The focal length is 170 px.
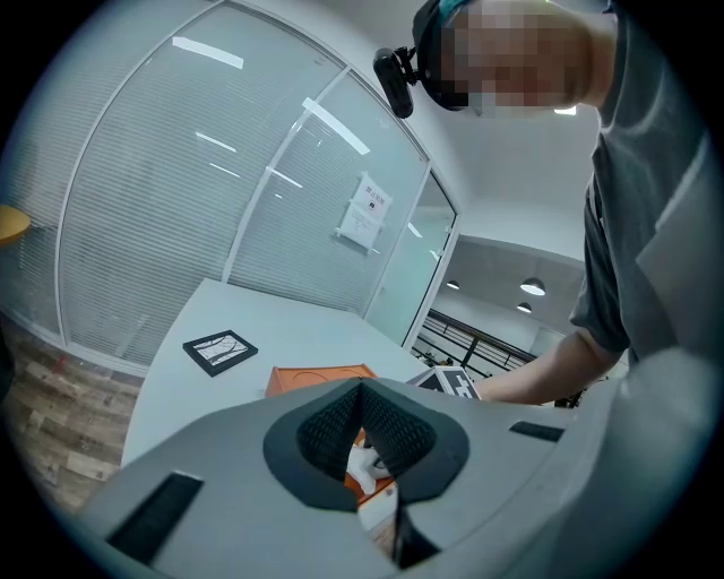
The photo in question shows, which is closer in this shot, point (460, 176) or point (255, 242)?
point (255, 242)

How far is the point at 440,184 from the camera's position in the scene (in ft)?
5.34

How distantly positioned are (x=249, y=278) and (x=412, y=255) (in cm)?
146.8

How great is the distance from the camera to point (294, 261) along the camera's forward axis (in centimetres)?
97.7

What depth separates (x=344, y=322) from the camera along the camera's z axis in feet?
3.26

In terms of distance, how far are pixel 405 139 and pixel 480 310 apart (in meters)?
6.09

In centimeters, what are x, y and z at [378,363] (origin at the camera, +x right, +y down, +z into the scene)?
(6.0, 30.3, 65.9)

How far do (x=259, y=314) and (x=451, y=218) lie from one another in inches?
92.97

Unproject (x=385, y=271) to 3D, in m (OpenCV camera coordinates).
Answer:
(0.184, -0.148, 1.450)

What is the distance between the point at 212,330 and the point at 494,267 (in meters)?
5.98

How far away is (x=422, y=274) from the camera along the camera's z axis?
6.386 ft

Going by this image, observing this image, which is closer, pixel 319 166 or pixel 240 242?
pixel 240 242

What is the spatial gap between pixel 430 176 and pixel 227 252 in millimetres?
1876

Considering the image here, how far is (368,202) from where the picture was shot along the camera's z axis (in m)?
1.14

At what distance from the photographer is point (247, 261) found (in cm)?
80.8

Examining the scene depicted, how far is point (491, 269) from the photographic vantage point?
456.8 centimetres

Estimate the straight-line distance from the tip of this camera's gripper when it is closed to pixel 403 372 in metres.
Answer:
0.64

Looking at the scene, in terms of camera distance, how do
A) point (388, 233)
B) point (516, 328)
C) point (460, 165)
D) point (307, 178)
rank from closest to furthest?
point (307, 178) → point (388, 233) → point (460, 165) → point (516, 328)

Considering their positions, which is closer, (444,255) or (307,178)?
(307,178)

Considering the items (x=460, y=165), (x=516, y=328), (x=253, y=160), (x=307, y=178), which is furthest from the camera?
(x=516, y=328)

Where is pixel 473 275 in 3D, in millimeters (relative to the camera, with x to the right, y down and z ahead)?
(3760, -473, 5265)

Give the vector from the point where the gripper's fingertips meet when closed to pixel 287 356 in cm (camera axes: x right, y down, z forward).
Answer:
(-22.9, 14.5, 34.6)

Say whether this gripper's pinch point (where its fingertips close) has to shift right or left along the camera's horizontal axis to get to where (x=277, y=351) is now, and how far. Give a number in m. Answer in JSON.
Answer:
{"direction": "left", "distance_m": 0.263}

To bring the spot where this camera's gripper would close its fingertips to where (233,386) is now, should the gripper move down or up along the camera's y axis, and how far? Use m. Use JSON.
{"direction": "down", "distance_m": 0.143}

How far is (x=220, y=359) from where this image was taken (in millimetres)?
302

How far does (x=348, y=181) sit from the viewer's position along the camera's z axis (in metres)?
1.01

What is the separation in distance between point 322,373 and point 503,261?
538.6cm
